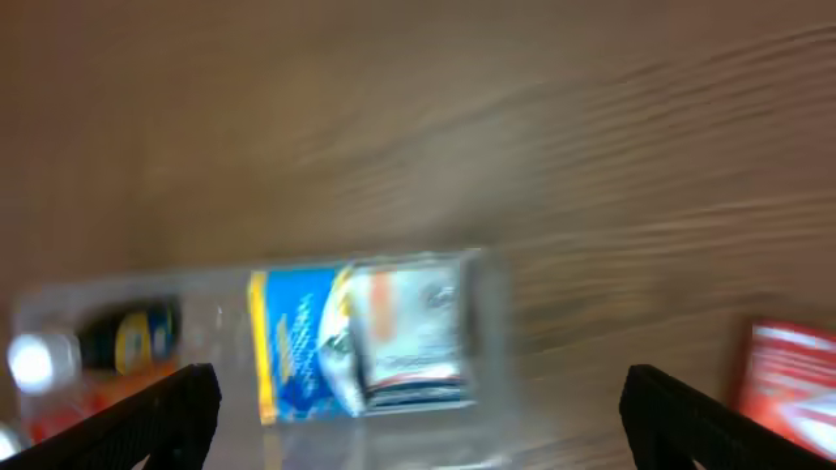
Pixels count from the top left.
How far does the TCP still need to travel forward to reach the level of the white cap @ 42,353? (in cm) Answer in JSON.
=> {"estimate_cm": 13.8}
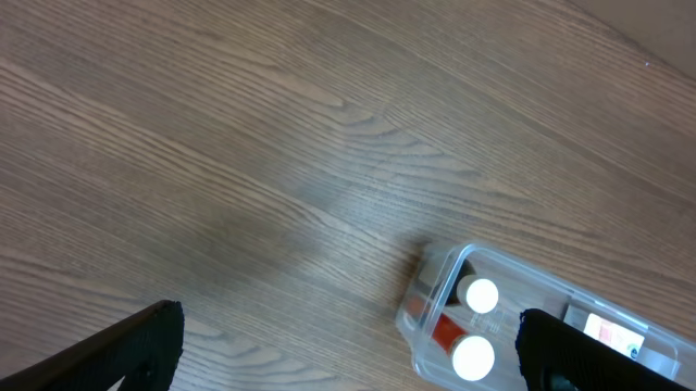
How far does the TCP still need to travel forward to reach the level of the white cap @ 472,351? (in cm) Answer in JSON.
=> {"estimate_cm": 12.2}
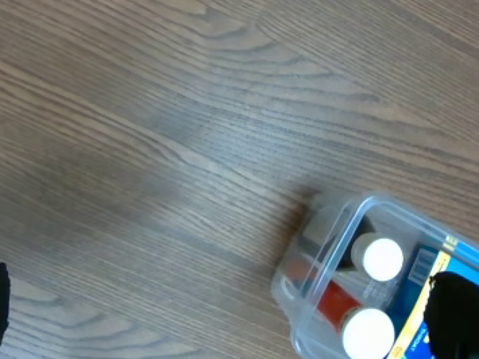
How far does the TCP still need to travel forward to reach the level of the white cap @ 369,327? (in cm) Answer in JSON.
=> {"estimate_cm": 12.1}
